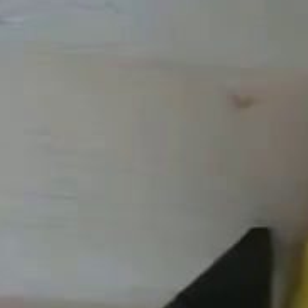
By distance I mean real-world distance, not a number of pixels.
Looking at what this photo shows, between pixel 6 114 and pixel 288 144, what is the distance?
4.8 cm

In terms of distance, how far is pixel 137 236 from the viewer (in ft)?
0.332

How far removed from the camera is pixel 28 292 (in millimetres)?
107

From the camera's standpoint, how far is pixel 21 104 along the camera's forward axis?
100 millimetres

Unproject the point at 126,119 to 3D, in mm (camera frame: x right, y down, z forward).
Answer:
(-4, -6, 97)

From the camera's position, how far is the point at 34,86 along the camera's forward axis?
0.323ft

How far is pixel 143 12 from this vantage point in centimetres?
9.3

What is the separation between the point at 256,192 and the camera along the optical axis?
0.313 feet

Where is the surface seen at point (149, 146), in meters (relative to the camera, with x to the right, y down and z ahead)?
(0.000, -0.001, 0.097)

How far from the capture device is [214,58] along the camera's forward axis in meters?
0.092

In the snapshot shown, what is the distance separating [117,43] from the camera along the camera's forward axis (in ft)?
0.310

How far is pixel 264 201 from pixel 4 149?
46mm

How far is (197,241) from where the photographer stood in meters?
0.099

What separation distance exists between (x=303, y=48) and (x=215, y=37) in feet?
0.048

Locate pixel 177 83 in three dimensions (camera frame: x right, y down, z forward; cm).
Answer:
(0.4, -1.2, 9.4)

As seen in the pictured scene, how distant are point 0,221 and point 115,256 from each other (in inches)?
0.83

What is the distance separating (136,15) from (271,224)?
42 millimetres
